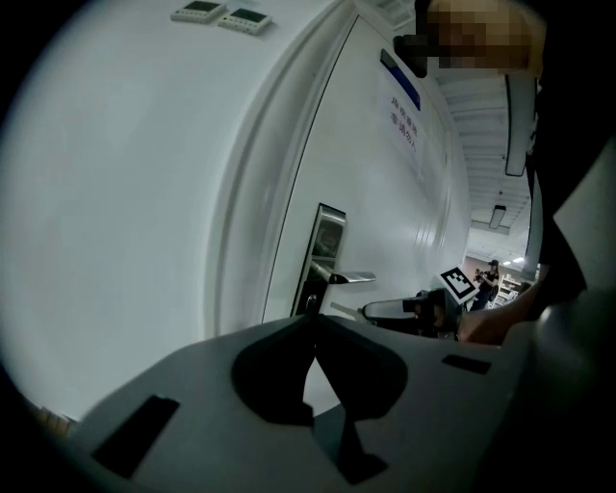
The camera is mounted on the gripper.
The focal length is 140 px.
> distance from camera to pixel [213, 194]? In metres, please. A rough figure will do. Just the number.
0.16
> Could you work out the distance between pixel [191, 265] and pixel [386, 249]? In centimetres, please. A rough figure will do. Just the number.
48
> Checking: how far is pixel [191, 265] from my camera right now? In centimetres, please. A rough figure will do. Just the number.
17
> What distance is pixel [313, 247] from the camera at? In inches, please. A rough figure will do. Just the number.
11
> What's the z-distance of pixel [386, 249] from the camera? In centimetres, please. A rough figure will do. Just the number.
43
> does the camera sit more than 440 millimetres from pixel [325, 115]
No
